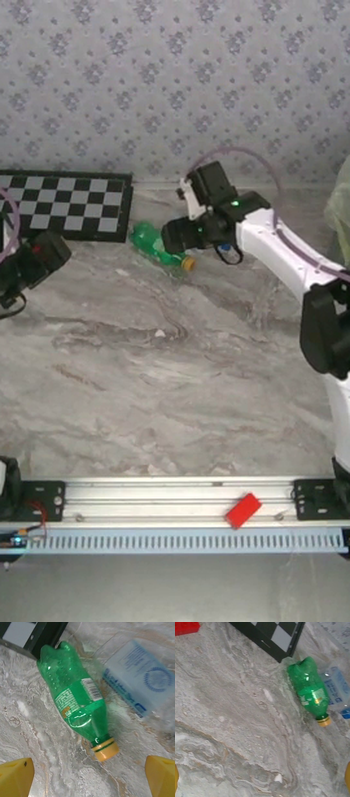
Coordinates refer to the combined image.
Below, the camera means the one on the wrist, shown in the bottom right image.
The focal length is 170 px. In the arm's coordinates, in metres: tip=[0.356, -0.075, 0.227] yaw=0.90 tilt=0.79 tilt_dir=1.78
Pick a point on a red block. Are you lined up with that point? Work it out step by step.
Red block: at (175, 623)
Spot straight below the gripper: (191, 745)
Gap right in the picture ~ -0.036 m
Gap up in the picture ~ 0.188 m
Picture right, in the arm's axes = (cos(yaw), sin(yaw)) = (cos(0.90), sin(0.90)) = (0.622, 0.783)
Picture up, in the arm's axes = (-sin(yaw), cos(yaw)) = (-0.783, 0.622)
Move = gap right * picture right + gap up * picture up = -0.036 * (0.622, 0.783) + 0.188 * (-0.783, 0.622) = (-0.170, 0.089) m
Target = tip + move = (0.356, -0.075) + (-0.170, 0.089) = (0.186, 0.014) m
Distance to move = sqrt((-0.170)**2 + 0.089**2) = 0.192 m
Lined up (within 0.02 m)? 0.192 >= 0.02, so no
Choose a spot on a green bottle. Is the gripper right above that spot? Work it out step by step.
Green bottle: at (309, 689)
Spot straight below the gripper: (191, 745)
Gap right in the picture ~ 0.224 m
Gap up in the picture ~ 0.110 m
Picture right, in the arm's axes = (cos(yaw), sin(yaw)) = (cos(0.90), sin(0.90)) = (0.622, 0.783)
Picture up, in the arm's axes = (-sin(yaw), cos(yaw)) = (-0.783, 0.622)
Move = gap right * picture right + gap up * picture up = 0.224 * (0.622, 0.783) + 0.110 * (-0.783, 0.622) = (0.053, 0.244) m
Target = tip + move = (0.356, -0.075) + (0.053, 0.244) = (0.409, 0.169) m
Distance to move = sqrt(0.053**2 + 0.244**2) = 0.250 m
Lined up (within 0.02 m)? 0.250 >= 0.02, so no
